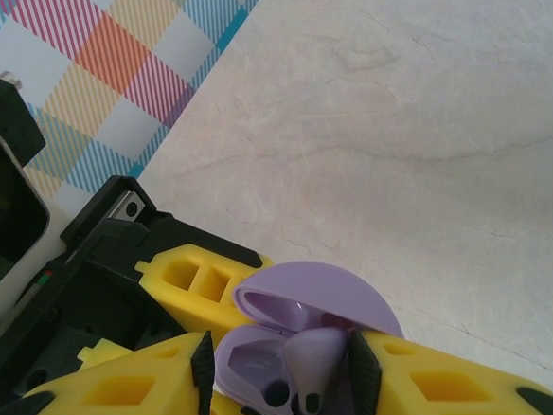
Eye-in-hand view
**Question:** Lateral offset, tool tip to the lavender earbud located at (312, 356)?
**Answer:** Right: 0.8 cm.

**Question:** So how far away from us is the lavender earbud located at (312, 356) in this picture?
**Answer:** ~9.0 cm.

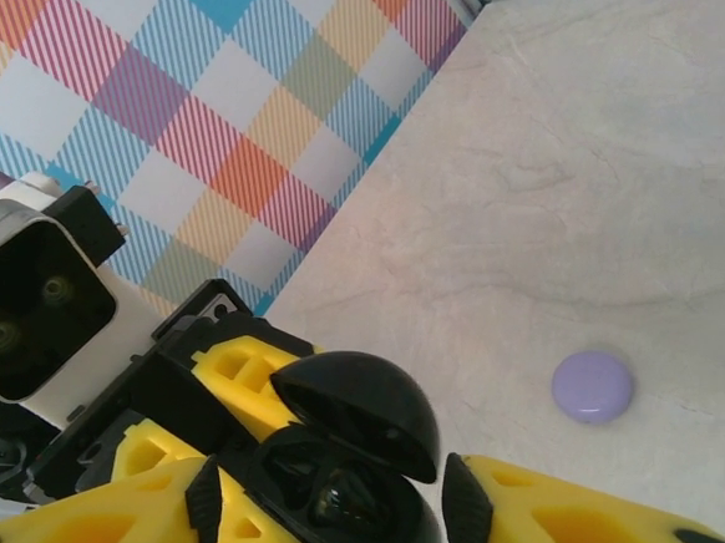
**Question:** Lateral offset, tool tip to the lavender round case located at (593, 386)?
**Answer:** Right: 17.5 cm.

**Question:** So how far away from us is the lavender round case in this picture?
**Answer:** ~31.8 cm.

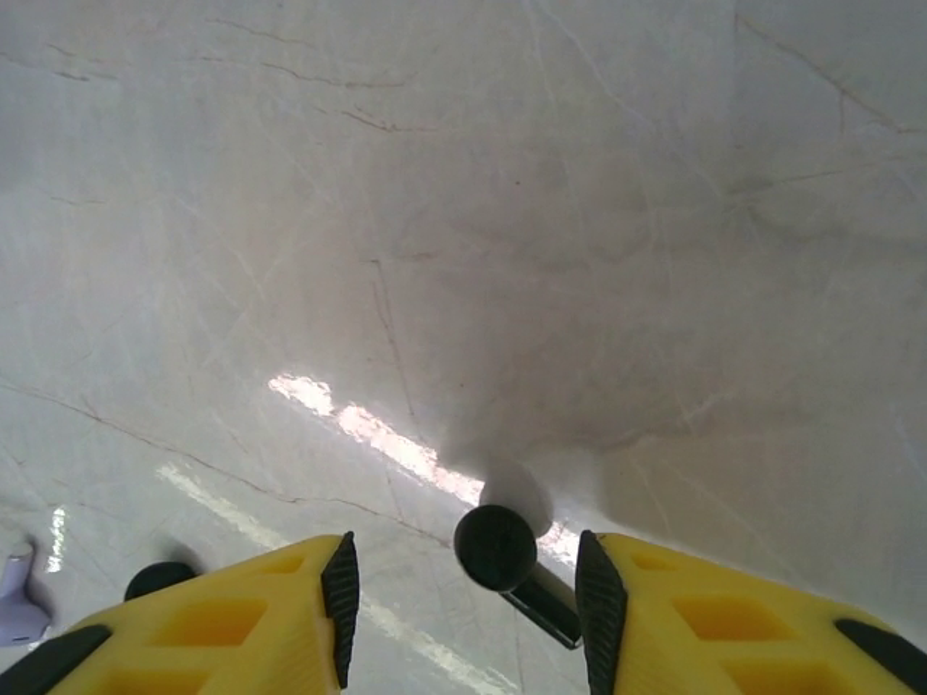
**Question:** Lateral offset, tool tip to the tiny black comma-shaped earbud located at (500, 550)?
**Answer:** Right: 0.5 cm.

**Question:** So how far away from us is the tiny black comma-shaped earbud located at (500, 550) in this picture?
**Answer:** ~9.1 cm.

